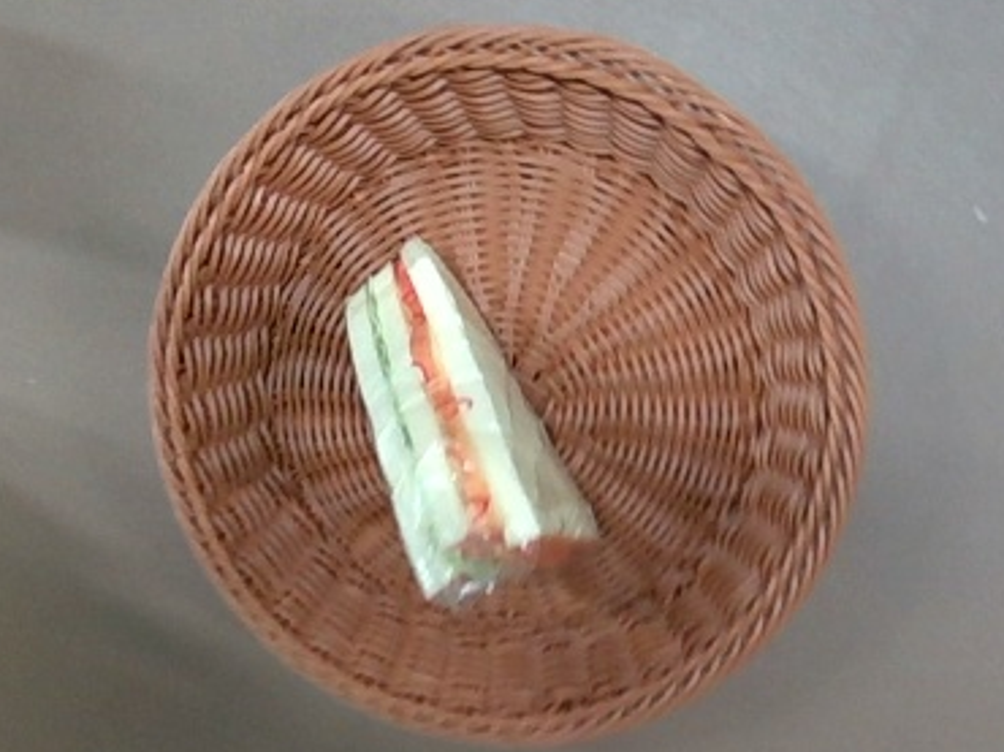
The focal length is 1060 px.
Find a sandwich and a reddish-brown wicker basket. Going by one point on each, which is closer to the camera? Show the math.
Sandwich: at (457, 427), depth ≈ 38.9 cm
Reddish-brown wicker basket: at (728, 308), depth ≈ 44.4 cm
Depths: 38.9 < 44.4
Answer: sandwich
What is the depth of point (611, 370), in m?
0.450
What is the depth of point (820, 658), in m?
0.499
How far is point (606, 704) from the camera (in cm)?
46.0
